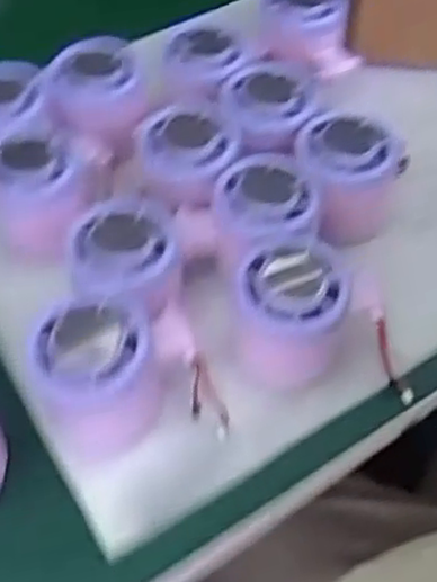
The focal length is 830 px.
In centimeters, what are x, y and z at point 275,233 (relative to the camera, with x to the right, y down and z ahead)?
(2.8, -2.8, 40.3)

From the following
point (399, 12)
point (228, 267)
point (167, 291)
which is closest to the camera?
point (167, 291)

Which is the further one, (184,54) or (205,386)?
(184,54)

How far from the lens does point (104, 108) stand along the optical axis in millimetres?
470

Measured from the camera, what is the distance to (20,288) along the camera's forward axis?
47.2 cm

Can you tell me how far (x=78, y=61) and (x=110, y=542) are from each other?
27.2 centimetres

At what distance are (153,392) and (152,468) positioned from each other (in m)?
0.035

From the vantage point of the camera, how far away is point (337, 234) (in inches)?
17.96

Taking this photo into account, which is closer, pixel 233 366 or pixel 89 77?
pixel 233 366

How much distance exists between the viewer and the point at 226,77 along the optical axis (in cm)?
47.4

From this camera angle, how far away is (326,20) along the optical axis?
0.507 metres

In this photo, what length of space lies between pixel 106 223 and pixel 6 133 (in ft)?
0.282

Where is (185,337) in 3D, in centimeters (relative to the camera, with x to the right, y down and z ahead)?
(-1.5, 2.1, 39.7)

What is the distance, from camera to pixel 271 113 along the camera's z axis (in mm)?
454

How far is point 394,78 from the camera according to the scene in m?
0.538

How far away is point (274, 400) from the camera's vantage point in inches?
16.28

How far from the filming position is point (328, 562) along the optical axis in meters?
0.509

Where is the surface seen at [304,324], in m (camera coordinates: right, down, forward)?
(0.039, 0.015, 0.372)

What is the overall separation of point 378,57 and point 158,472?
303 millimetres

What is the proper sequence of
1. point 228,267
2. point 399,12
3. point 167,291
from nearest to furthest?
point 167,291 → point 228,267 → point 399,12

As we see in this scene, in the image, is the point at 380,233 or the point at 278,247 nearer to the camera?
the point at 278,247

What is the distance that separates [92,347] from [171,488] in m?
0.078

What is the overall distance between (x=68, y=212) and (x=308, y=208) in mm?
135
